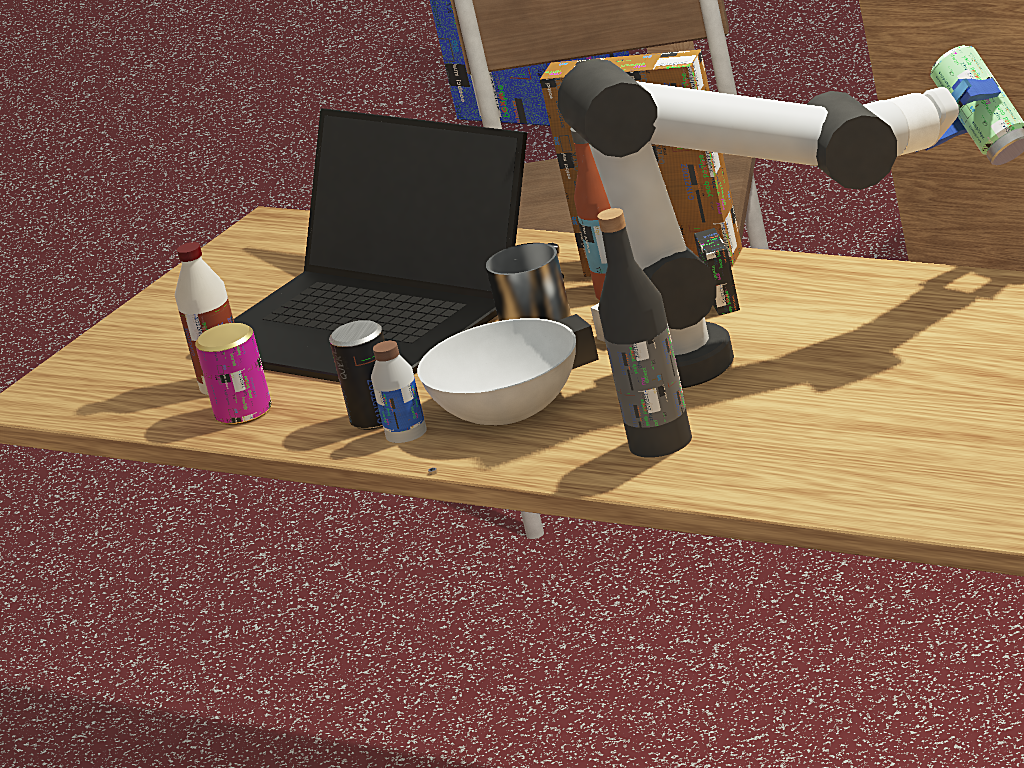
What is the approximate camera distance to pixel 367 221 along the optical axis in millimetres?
6016

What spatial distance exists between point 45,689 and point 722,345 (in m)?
1.84

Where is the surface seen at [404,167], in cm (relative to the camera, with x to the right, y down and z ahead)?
(-14.0, -28.3, 597.5)

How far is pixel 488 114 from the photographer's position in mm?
7235

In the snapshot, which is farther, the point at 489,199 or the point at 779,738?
the point at 779,738

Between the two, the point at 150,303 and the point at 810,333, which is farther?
the point at 150,303

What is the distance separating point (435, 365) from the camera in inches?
221.27

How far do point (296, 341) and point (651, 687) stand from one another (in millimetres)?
1014

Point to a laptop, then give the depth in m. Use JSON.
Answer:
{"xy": [394, 238], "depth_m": 5.985}

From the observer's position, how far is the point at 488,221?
588.1 centimetres

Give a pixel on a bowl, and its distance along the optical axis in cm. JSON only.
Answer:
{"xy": [500, 370], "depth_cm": 565.2}

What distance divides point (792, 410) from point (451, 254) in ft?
2.21

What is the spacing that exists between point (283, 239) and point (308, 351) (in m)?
0.42

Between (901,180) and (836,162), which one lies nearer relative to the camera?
(836,162)

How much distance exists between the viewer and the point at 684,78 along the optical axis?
573.1 cm

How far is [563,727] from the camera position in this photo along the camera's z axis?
21.583ft

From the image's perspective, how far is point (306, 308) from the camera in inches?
235.09

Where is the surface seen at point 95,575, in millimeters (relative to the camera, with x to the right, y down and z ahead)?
(-669, 307, 7343)

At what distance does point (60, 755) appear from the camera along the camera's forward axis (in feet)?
22.39
